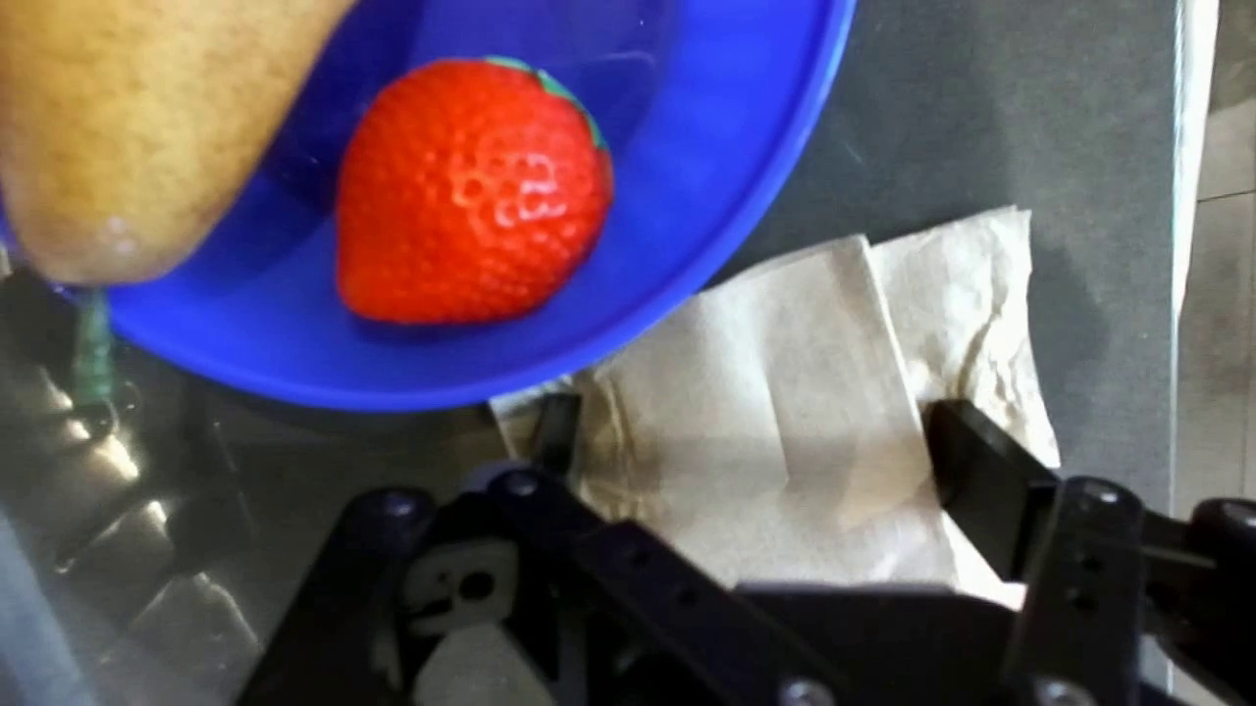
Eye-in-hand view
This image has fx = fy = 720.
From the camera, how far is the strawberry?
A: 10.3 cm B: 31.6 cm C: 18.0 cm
A
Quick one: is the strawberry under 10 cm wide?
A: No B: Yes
B
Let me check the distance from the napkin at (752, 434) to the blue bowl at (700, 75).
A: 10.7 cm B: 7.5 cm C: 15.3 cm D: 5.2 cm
B
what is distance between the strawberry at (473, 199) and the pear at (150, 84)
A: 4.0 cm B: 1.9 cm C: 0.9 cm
A
